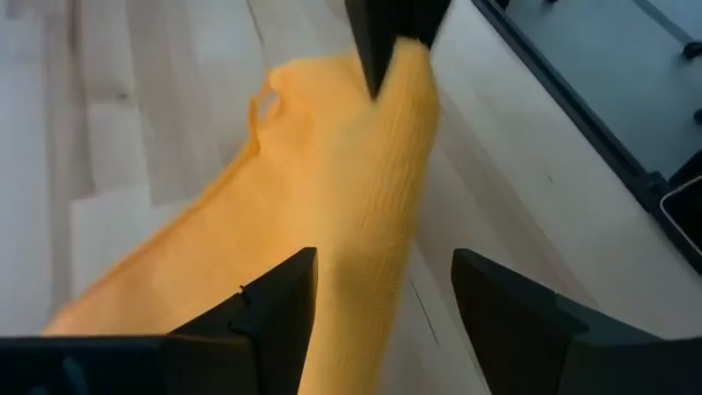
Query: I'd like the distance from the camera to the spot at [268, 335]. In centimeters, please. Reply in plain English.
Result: From the viewpoint of this photo, the spot at [268, 335] is 6.3cm away.
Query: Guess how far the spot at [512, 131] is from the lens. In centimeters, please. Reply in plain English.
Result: In camera coordinates, the spot at [512, 131] has a depth of 23.8cm.
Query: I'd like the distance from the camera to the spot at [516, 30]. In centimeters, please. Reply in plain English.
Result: The camera sees the spot at [516, 30] at a depth of 28.5cm.
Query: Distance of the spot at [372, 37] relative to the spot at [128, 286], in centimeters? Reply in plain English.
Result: The spot at [372, 37] lies at a distance from the spot at [128, 286] of about 17.1cm.
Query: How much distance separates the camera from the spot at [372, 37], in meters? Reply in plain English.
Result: The spot at [372, 37] is at a depth of 0.107m.
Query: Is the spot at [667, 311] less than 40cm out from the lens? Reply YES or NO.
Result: YES
